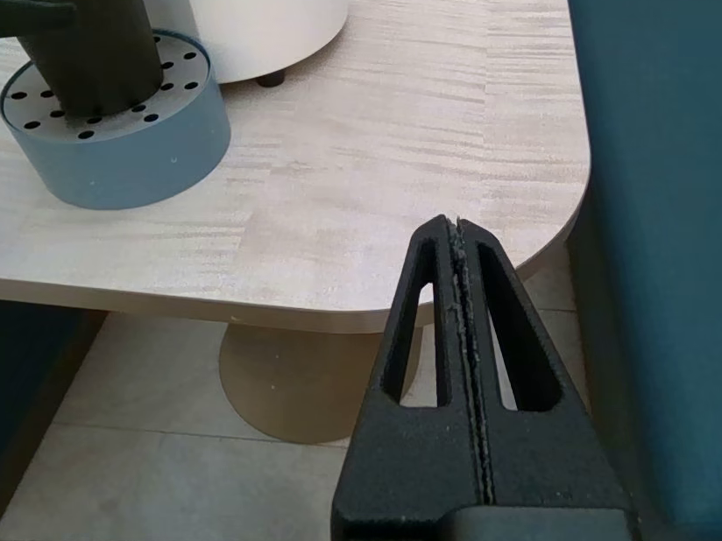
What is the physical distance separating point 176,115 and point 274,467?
0.854 m

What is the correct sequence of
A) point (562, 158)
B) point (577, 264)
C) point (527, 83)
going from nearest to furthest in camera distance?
1. point (562, 158)
2. point (527, 83)
3. point (577, 264)

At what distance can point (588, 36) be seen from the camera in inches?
39.43

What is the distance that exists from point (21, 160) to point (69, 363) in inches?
34.32

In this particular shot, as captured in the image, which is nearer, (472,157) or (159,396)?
(472,157)

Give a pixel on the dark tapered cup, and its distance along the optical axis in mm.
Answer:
(90, 32), 289 mm

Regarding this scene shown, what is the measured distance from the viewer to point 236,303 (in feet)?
0.973

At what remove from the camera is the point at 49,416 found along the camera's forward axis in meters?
1.103

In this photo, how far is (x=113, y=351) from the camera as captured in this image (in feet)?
4.053

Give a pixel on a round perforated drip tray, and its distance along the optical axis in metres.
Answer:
[126,159], 0.322 metres

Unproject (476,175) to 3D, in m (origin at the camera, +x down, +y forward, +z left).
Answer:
(-0.058, 0.345, -0.071)

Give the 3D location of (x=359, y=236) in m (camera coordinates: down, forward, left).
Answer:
(-0.019, 0.319, 0.000)

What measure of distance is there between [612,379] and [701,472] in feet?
0.598

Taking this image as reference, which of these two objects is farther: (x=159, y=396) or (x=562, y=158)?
(x=159, y=396)

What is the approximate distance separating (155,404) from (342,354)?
378 mm

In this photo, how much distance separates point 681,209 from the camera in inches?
28.08

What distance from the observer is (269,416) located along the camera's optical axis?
43.56 inches

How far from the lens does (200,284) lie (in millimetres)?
305

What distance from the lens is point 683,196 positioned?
727mm
